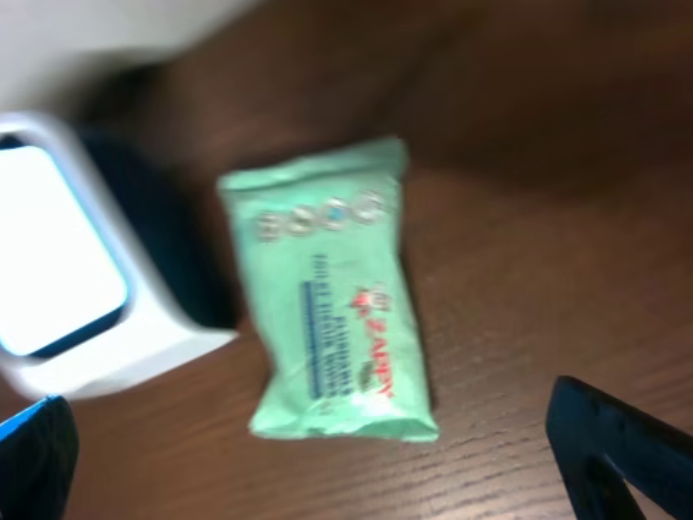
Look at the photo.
Prompt: Cutting the photo along a vertical line between the white scanner and the green packet at (334, 309), which half, left or right, would the green packet at (334, 309) end up in?
Options: right | left
Response: right

Prompt: From the wrist camera's view, on which side of the gripper, right or left, could another object sit without sharing the white scanner's side?
Options: right | left
Response: right

